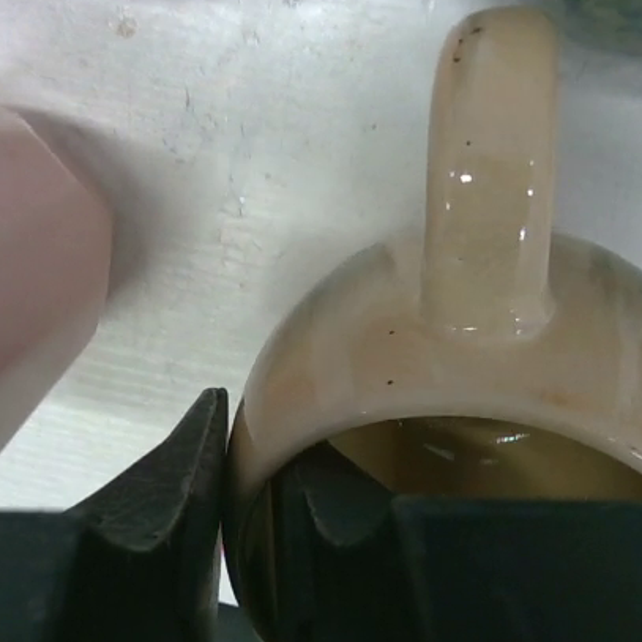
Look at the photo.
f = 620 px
From the fingertips, the distance to the tan mug at x=483, y=354 comes to 7.5 cm.
